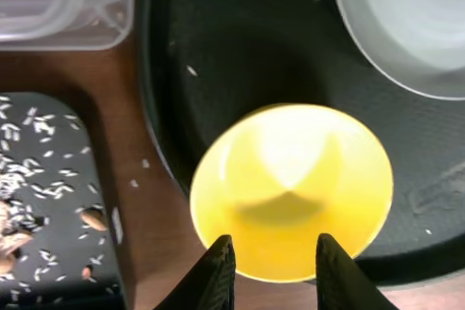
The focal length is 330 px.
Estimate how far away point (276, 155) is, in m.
0.23
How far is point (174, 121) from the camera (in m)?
0.21
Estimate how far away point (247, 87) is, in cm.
21.7
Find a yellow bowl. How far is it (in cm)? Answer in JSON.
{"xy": [291, 190], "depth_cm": 24.1}
